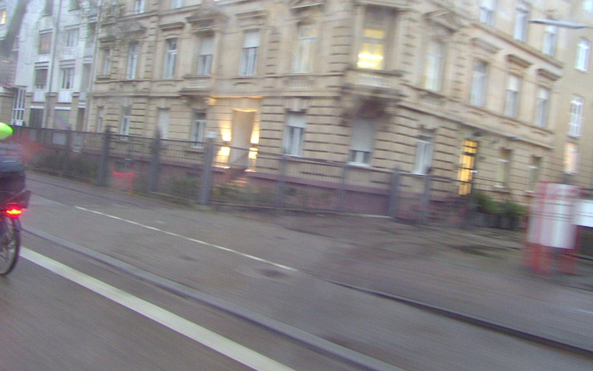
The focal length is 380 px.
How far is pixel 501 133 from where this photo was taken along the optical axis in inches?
763

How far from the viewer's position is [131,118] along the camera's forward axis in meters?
23.4

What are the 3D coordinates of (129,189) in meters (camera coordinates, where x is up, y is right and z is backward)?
(-0.14, -5.98, -13.92)

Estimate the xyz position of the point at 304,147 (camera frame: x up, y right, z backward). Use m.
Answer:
(1.58, 0.36, -16.62)

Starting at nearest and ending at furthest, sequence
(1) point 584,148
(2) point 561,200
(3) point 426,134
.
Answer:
(2) point 561,200, (3) point 426,134, (1) point 584,148

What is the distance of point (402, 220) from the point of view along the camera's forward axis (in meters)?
15.2

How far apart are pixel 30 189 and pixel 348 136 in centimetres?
1268

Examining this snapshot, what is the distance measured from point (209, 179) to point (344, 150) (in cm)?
637

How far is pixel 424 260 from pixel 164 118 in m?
18.4

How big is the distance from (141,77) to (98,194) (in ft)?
41.0

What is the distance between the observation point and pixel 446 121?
1734 centimetres

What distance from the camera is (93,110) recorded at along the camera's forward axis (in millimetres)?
25935

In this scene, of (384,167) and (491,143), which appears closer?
(384,167)

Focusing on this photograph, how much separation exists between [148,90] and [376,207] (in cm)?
1507

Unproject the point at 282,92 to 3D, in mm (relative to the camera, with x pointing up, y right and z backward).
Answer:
(4012, -604, -17240)

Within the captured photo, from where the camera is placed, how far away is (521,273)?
295 inches

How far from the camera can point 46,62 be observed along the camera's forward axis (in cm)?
3004

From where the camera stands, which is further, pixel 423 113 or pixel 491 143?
pixel 491 143

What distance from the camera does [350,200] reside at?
1601 centimetres

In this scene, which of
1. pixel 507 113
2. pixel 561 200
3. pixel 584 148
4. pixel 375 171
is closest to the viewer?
pixel 561 200

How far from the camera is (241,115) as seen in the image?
19.9 m

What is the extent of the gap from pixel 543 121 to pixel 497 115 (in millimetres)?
4729
